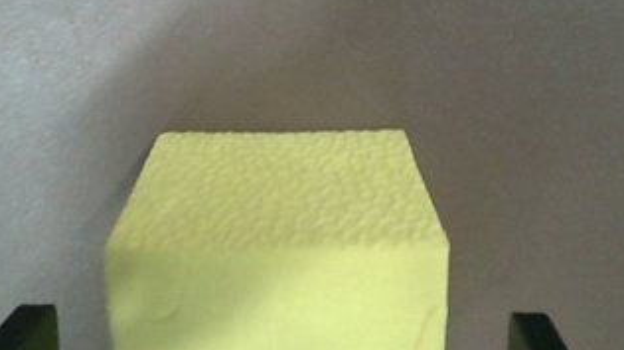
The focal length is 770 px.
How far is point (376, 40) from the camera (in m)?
0.19
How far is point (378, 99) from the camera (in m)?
0.19
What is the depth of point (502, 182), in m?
0.20
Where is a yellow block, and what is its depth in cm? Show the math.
Location: (279, 260)
Endpoints: (113, 329), (443, 329)
Size in the image = 443 − 113 = 330 px
True size ≈ 5.9 cm
Distance from the camera = focal length × true size / size in the image = 770 × 5.9 / 330 = 13.8 cm
